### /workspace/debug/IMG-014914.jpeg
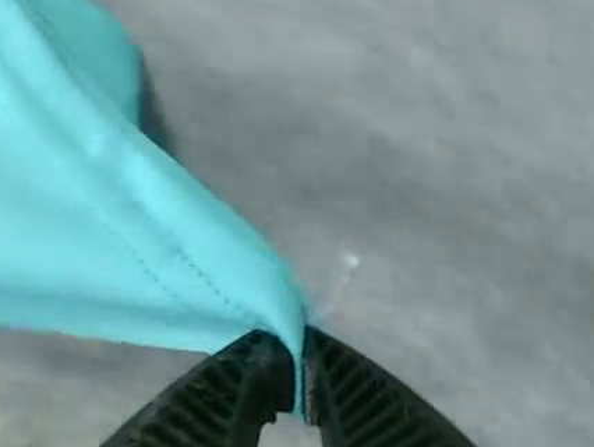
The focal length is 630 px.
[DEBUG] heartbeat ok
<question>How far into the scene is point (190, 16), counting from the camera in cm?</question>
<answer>20.8</answer>
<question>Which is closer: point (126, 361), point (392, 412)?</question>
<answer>point (392, 412)</answer>
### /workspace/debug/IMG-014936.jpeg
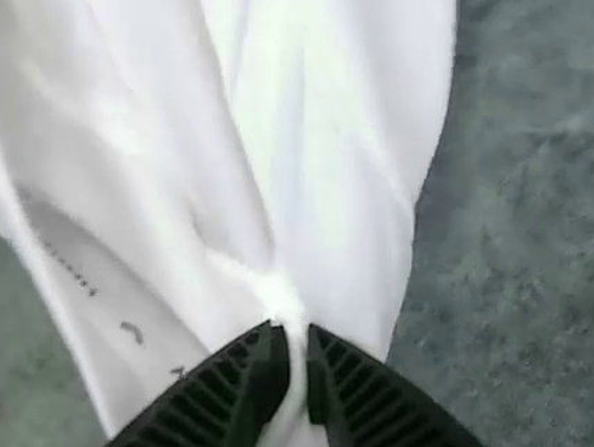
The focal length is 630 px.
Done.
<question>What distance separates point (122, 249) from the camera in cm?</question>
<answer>14.0</answer>
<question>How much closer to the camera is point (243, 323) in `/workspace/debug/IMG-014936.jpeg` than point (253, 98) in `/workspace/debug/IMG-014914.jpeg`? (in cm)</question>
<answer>6.5</answer>
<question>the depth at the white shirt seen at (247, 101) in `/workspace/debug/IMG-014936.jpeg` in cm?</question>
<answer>13.1</answer>
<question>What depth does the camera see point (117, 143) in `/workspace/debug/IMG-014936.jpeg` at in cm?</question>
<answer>13.5</answer>
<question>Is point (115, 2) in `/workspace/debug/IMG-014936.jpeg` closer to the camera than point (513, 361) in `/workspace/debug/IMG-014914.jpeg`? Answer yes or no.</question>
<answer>yes</answer>
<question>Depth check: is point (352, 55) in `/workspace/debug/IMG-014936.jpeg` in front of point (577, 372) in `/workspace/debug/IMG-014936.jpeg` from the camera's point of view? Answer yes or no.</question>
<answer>yes</answer>
